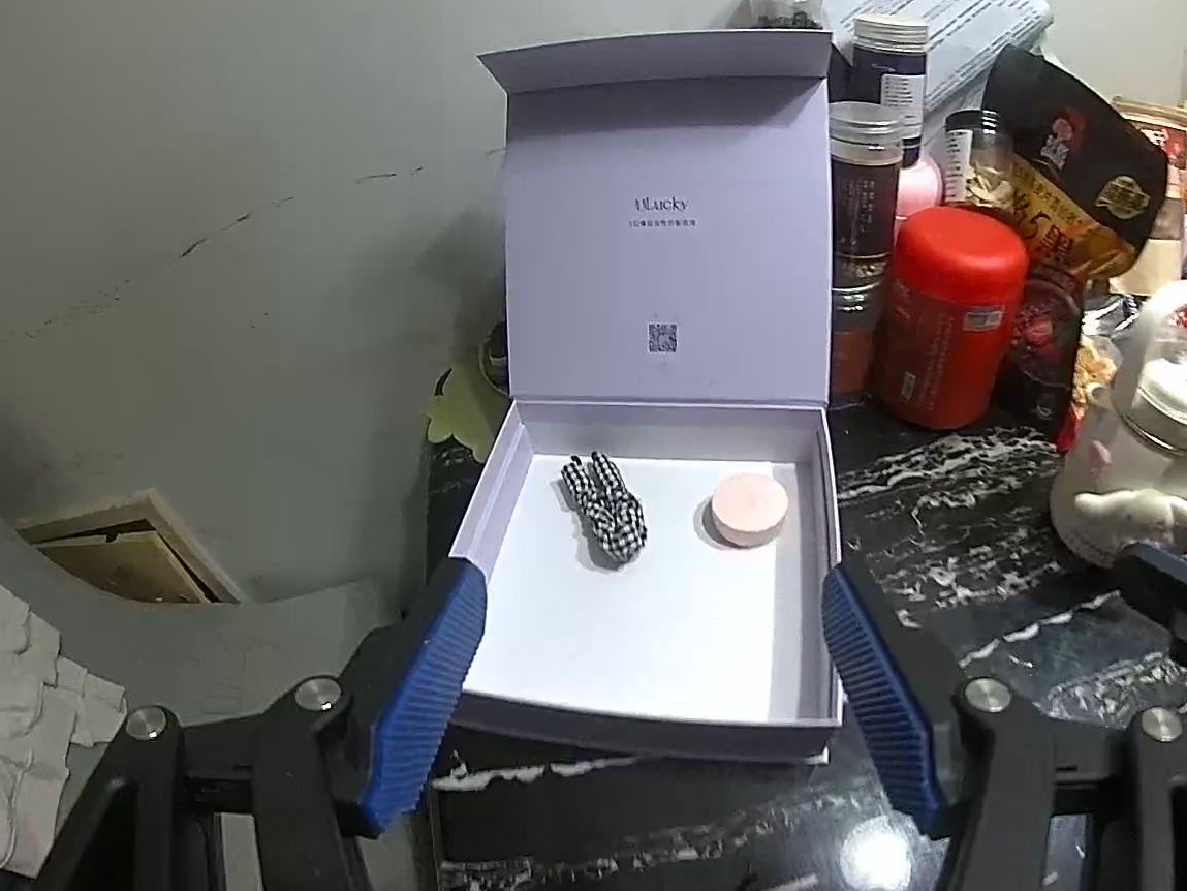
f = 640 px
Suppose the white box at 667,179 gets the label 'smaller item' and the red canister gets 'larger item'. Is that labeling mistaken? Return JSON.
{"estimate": "yes"}

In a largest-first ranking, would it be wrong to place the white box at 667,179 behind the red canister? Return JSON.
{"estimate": "yes"}

